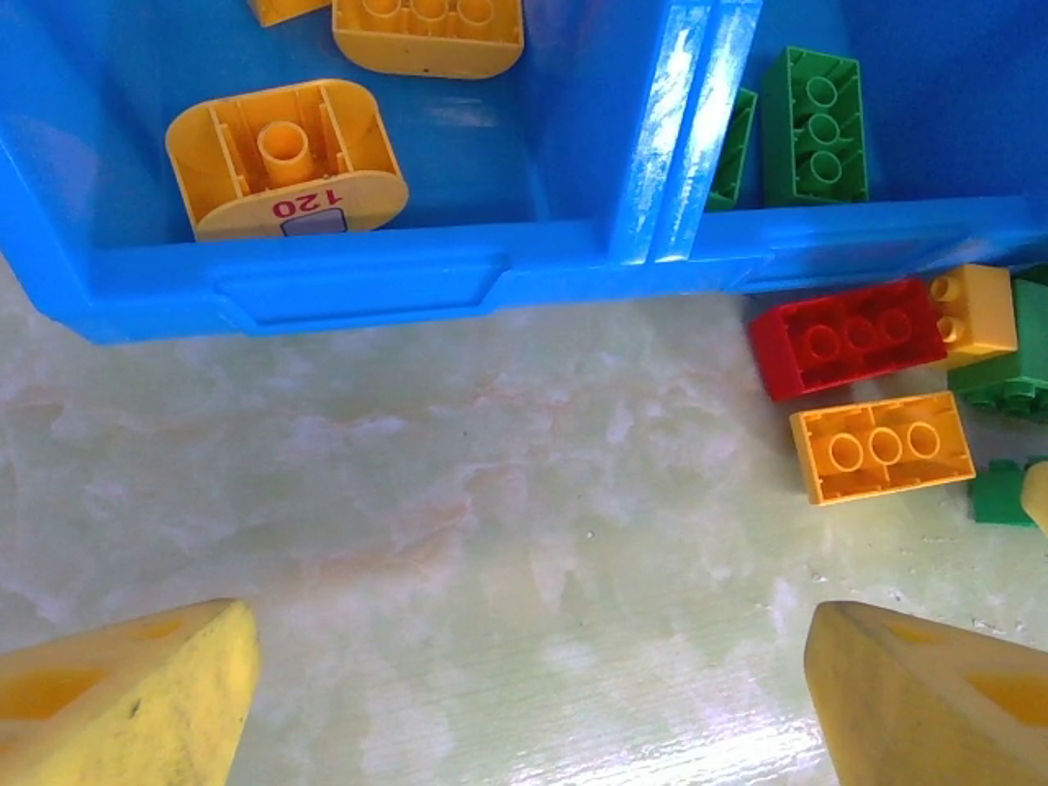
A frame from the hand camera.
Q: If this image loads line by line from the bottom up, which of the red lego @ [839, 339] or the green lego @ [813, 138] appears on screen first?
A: the red lego
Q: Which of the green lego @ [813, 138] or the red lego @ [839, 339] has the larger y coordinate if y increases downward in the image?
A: the red lego
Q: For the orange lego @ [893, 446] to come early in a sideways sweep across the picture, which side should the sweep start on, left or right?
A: right
